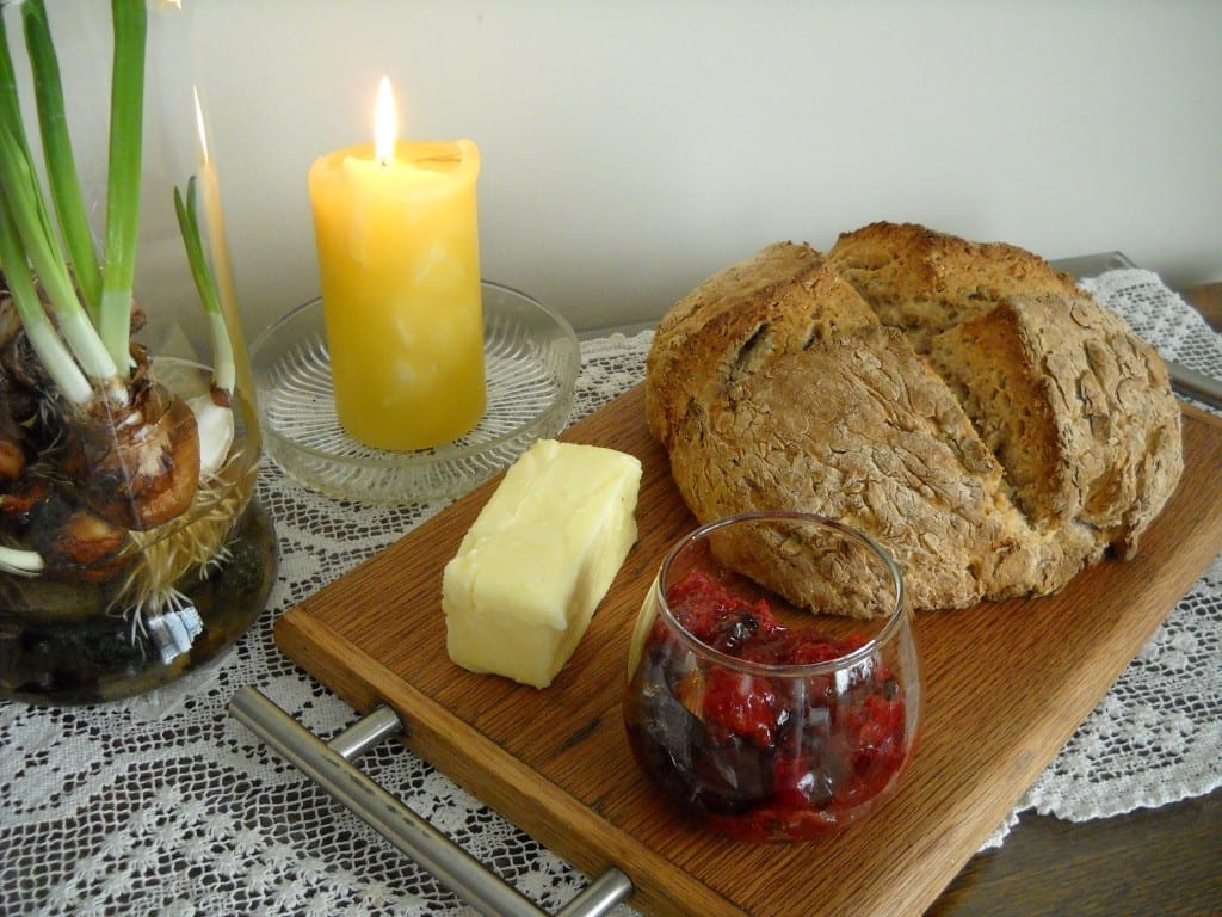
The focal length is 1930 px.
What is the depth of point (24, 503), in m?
0.638
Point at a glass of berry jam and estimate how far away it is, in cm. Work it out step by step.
Position in the image: (775, 676)
Opposite edges: (770, 841), (777, 512)
Size in pixels = sqrt((777 - 770)^2 + (841 - 512)^2) = 329 px
True size: about 10.5 cm
Distance = focal length * true size / size in pixels = 1930 * 10.5 / 329 = 61.6 cm
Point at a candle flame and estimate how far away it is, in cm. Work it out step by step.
Position in the image: (386, 123)
Opposite edges: (386, 78), (386, 164)
Size in pixels = 164 - 78 = 86 px
True size: about 3.4 cm
Distance = focal length * true size / size in pixels = 1930 * 3.4 / 86 = 76.3 cm
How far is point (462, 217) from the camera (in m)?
0.760
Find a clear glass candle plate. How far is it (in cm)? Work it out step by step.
Position in the image: (426, 472)
Opposite edges: (263, 428), (575, 379)
Size in pixels = sqrt((575 - 263)^2 + (428 - 379)^2) = 316 px
True size: about 13.5 cm
Distance = focal length * true size / size in pixels = 1930 * 13.5 / 316 = 82.5 cm
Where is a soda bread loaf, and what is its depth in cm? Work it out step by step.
Position in the image: (920, 410)
Opposite edges: (653, 351), (1180, 465)
Size in pixels = sqrt((1180 - 653)^2 + (465 - 351)^2) = 539 px
True size: about 20.1 cm
Distance = focal length * true size / size in pixels = 1930 * 20.1 / 539 = 72.0 cm
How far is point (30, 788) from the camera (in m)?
0.669
